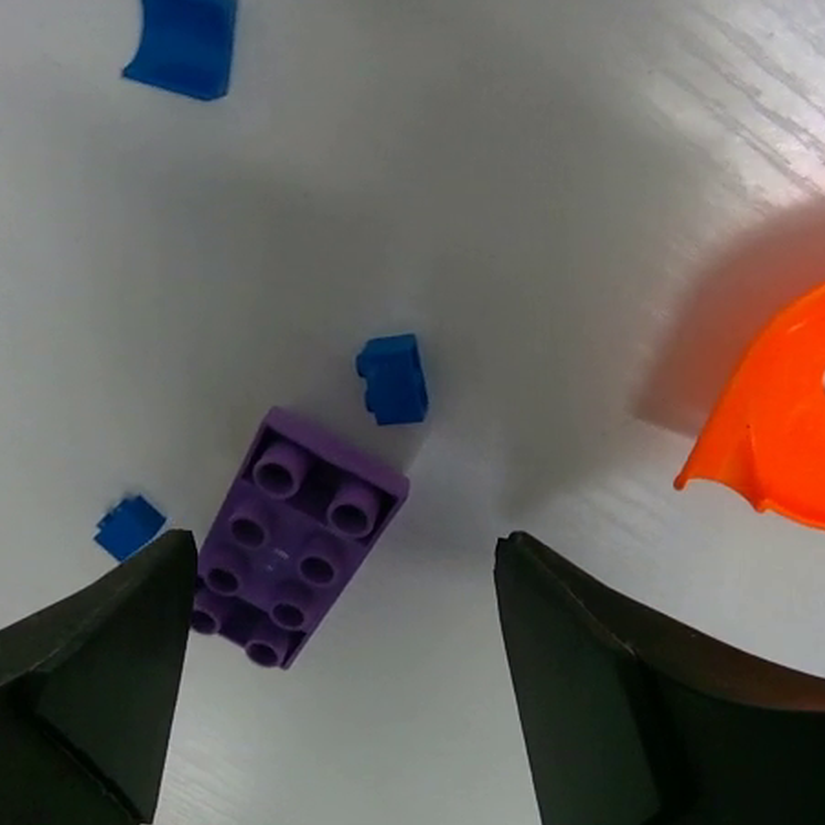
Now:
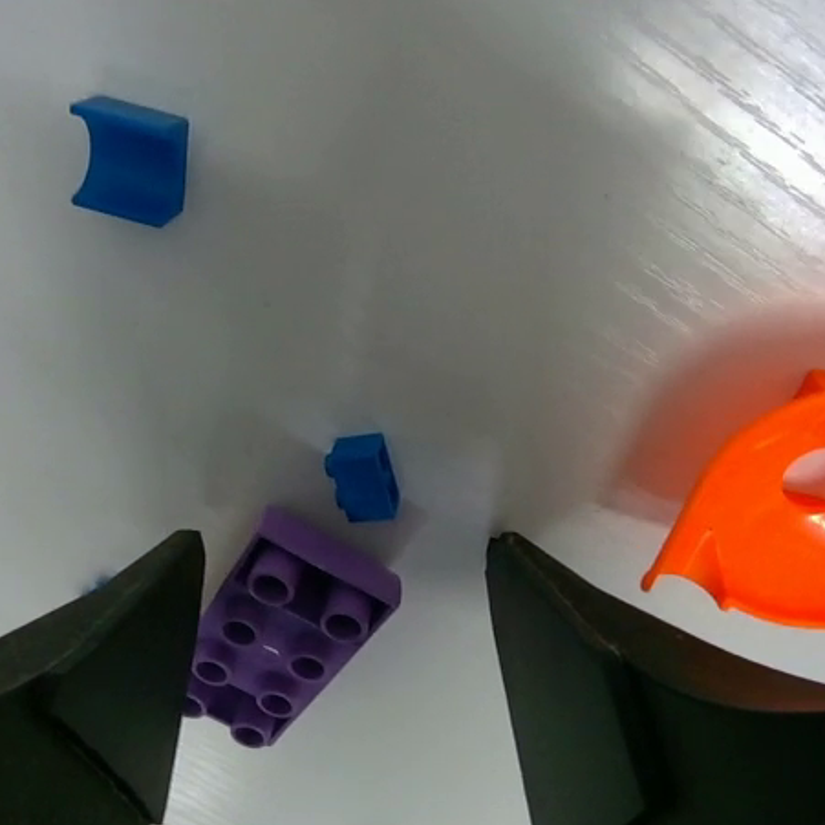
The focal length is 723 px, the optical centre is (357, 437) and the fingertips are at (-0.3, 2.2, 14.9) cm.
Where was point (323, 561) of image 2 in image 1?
[332, 454]
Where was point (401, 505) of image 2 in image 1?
[431, 414]
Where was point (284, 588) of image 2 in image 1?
[289, 478]
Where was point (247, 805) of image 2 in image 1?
[261, 752]
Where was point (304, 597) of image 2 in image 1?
[310, 490]
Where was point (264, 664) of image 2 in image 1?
[274, 573]
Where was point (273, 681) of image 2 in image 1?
[284, 589]
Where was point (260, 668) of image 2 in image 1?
[271, 578]
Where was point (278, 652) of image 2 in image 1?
[288, 555]
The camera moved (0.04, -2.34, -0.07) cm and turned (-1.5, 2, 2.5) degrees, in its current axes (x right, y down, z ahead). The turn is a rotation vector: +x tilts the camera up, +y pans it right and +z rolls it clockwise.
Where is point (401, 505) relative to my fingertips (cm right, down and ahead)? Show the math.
In image 1: (431, 414)
Lens distortion: small
With the camera's turn undone = (431, 414) rotated by (1.5, -2, -2.5) degrees = (404, 392)
Disparity in y = 392 - 505 = -113 px
Pixels from centre = 392 - 437 = -45 px
Depth = (focal length * move down - pixels from centre * move ahead) / disparity = (723 * (-2.34) - (-45) * (-0.07)) / (-113) = (-1691.82 - 3.15) / (-113) = -1694.97 / (-113) = 15.0 cm
Right of the camera = (x - centre x) * depth / focal length = (401 - 357) * 15.0 / 723 = 0.9 cm
Down from the camera = (y - centre y) * depth / focal length = (505 - 437) * 15.0 / 723 = 1.4 cm
Offset = (right, down, depth) - fingertips = (0.9, 1.4, 15.0) - (-0.3, 2.2, 14.9) = (1.2, -0.8, 0.1) cm
Between the fingers? maybe
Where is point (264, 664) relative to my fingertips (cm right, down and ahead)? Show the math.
In image 1: (274, 573)
Lens distortion: small
With the camera's turn undone = (274, 573) rotated by (1.5, -2, -2.5) degrees = (254, 558)
Disparity in y = 558 - 664 = -106 px
Pixels from centre = 558 - 437 = 121 px
Depth = (focal length * move down - pixels from centre * move ahead) / disparity = (723 * (-2.34) - 121 * (-0.07)) / (-106) = (-1691.82 - (-8.47)) / (-106) = -1683.35 / (-106) = 15.9 cm
Right of the camera = (x - centre x) * depth / focal length = (264 - 357) * 15.9 / 723 = -2.0 cm
Down from the camera = (y - centre y) * depth / focal length = (664 - 437) * 15.9 / 723 = 5.0 cm
Offset = (right, down, depth) - fingertips = (-2.0, 5.0, 15.9) - (-0.3, 2.2, 14.9) = (-1.7, 2.8, 1.0) cm
Between the fingers? no
